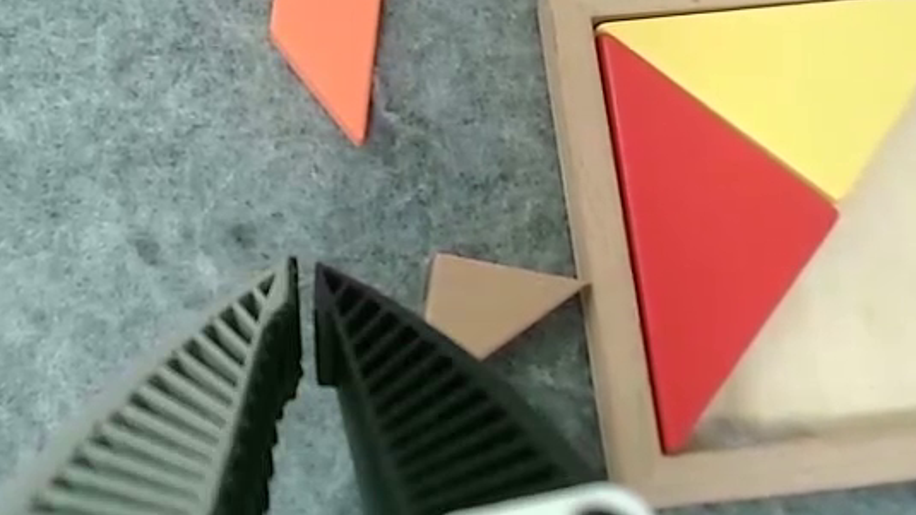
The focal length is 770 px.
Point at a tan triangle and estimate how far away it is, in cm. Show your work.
Position in the image: (490, 298)
Opposite edges: (494, 350), (509, 266)
Size in pixels = sqrt((509 - 494)**2 + (350 - 266)**2) = 85 px
Real size ~ 1.8 cm
Distance from the camera = focal length * real size / size in pixels = 770 * 1.8 / 85 = 16.3 cm
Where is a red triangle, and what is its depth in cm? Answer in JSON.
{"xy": [701, 240], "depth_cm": 17.4}
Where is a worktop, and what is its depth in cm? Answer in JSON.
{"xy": [43, 118], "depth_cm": 17.8}
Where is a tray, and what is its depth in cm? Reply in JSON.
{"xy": [572, 206], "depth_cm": 17.8}
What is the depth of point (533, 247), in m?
0.180
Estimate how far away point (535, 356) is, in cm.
17.5
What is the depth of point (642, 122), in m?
0.177
